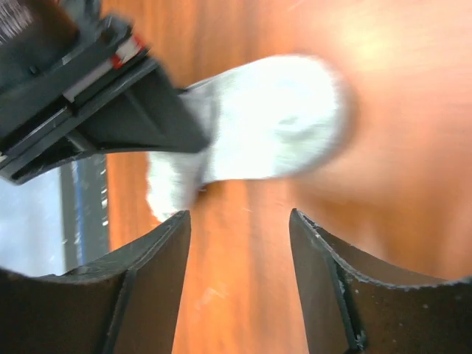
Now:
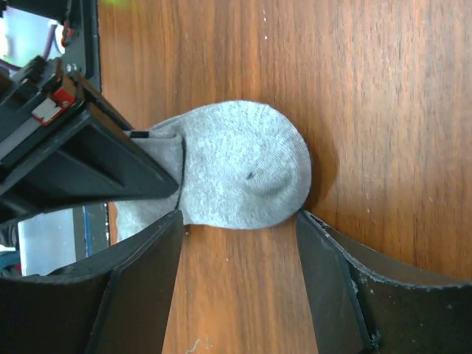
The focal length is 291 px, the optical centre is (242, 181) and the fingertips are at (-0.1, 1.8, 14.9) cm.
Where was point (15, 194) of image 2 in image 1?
[79, 132]
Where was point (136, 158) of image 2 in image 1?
[181, 110]
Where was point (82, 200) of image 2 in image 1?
[130, 146]
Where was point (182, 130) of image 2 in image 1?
[217, 90]
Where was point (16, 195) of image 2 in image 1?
[79, 132]
